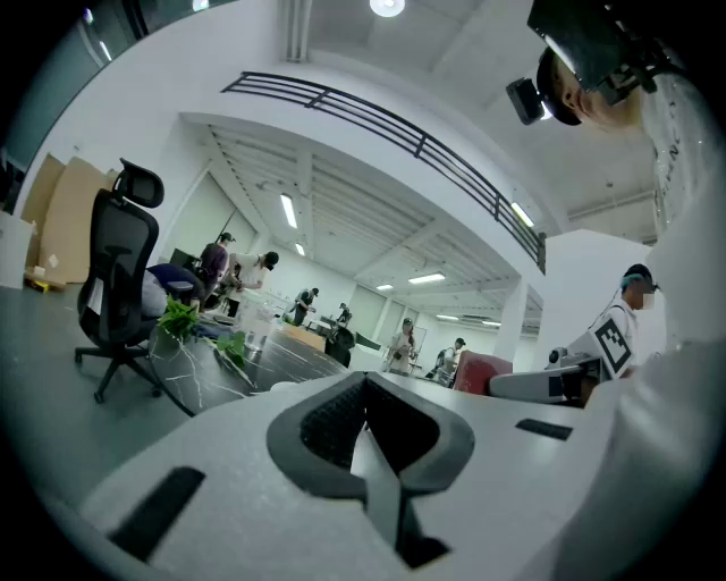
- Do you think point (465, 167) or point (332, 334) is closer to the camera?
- Point (332, 334).
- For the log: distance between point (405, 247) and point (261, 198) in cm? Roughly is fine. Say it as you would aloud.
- Three hundred forty-one centimetres.
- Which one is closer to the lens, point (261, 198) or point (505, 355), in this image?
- Point (505, 355).
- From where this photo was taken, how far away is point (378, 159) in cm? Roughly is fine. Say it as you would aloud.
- One hundred fifty-two centimetres.
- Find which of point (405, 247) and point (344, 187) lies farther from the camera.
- Point (405, 247).
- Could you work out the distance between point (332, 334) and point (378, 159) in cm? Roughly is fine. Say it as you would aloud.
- One hundred eighty-three centimetres.
